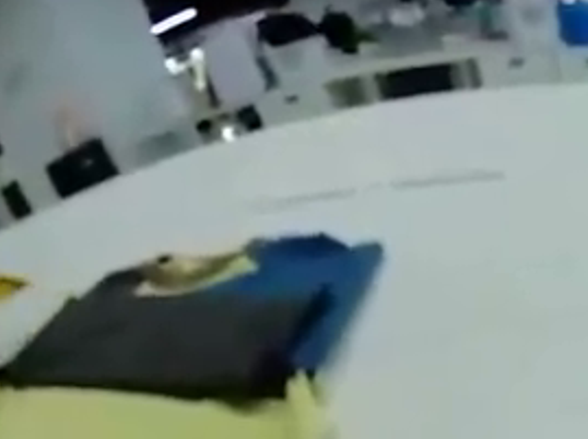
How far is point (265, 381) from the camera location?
0.746 ft

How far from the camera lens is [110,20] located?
304.2 cm

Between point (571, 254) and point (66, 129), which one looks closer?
point (571, 254)

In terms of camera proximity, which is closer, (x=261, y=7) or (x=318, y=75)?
(x=318, y=75)

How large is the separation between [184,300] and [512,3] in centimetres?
255.5

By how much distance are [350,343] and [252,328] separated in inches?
2.51

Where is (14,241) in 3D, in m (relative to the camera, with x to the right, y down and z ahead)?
(-0.758, 0.017, 1.097)

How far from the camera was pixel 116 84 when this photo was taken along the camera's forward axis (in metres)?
2.980

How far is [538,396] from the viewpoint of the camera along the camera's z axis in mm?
177

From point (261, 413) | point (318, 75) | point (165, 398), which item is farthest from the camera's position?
point (318, 75)

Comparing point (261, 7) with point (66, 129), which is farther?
point (261, 7)

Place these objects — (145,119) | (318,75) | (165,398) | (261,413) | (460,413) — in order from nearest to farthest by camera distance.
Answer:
(460,413) < (261,413) < (165,398) < (318,75) < (145,119)

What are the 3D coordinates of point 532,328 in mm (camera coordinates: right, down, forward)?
(130, 51, 220)

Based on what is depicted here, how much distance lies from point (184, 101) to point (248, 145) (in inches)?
76.12

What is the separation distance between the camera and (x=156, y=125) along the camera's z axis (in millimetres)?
2937

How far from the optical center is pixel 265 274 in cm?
36.1

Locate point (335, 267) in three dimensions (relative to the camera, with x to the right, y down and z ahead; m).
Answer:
(0.030, 0.034, 0.331)

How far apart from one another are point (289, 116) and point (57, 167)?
1455 mm

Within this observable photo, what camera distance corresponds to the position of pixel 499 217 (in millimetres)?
354

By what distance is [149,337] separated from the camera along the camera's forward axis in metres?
0.318

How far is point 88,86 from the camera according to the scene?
272.9cm

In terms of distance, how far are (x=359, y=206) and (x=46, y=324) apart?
34.4 cm

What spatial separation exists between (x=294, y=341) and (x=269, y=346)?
1.5 cm
